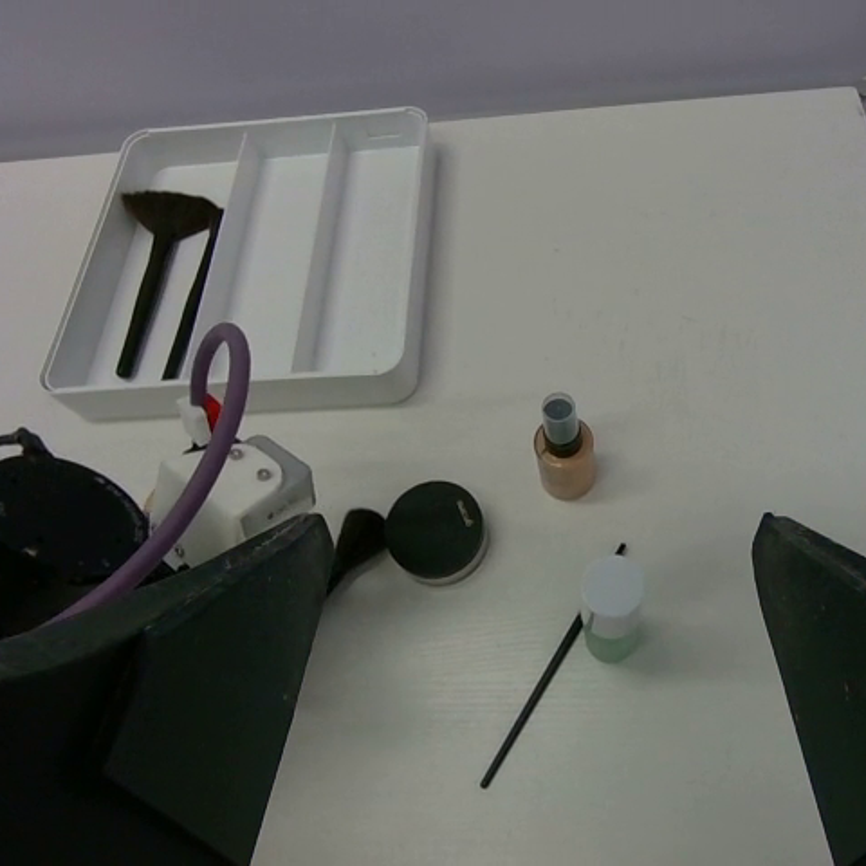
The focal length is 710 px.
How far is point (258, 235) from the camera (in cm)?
59.9
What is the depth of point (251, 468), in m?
0.324
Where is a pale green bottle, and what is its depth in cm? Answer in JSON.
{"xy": [612, 610], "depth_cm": 32.0}
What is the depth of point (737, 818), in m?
0.378
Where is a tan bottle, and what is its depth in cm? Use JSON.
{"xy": [565, 459], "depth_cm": 42.5}
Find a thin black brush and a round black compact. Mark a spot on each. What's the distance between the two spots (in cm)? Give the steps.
Thin black brush: pixel (545, 681), depth ~ 41.7 cm
Round black compact: pixel (435, 529), depth ~ 44.3 cm
Difference across the image ~ 10.9 cm
Depth difference = 44.3 - 41.7 = 2.6 cm
Total distance = sqrt(difference across the image**2 + depth difference**2) = sqrt(10.9**2 + 2.6**2) = 11.2 cm
